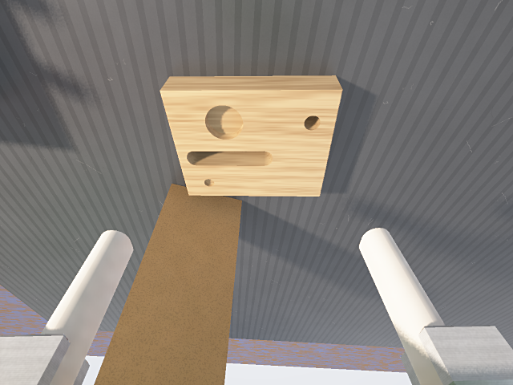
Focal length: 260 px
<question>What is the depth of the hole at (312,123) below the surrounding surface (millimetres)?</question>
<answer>15</answer>
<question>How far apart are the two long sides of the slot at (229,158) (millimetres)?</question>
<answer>14</answer>
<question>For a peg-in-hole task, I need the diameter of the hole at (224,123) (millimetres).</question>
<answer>26</answer>
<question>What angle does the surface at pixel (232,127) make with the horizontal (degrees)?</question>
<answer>1</answer>
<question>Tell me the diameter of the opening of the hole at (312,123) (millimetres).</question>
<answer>11</answer>
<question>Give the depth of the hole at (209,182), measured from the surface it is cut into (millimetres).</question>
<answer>3</answer>
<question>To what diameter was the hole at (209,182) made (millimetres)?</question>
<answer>8</answer>
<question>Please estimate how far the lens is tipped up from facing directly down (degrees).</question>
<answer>44</answer>
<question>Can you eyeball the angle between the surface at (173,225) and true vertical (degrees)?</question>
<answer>0</answer>
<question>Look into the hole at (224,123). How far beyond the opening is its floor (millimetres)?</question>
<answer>8</answer>
